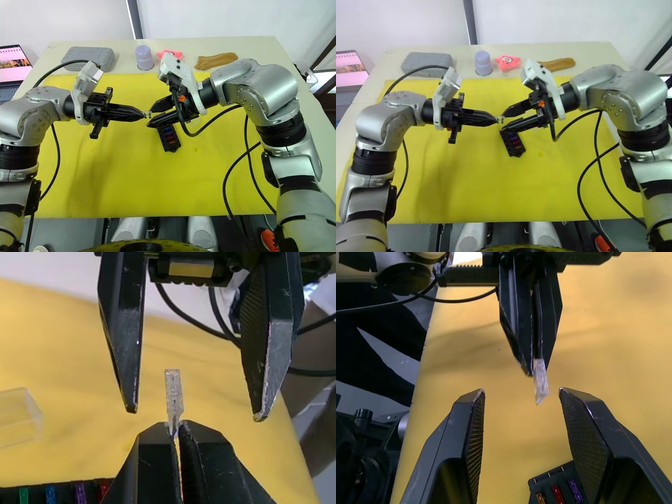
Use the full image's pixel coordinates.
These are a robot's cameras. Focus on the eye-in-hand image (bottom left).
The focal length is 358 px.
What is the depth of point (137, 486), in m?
0.066
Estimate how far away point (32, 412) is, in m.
0.308
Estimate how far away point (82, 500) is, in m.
0.215
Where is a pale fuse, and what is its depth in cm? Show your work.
Pixel: (174, 399)
Edges: (173, 369), (176, 436)
Size in pixels = √((176 − 173)² + (436 − 369)²) = 67 px
Actual size ≈ 1.9 cm
Depth = focal length × actual size ÷ size in pixels = 358 × 1.9 ÷ 67 = 10.2 cm
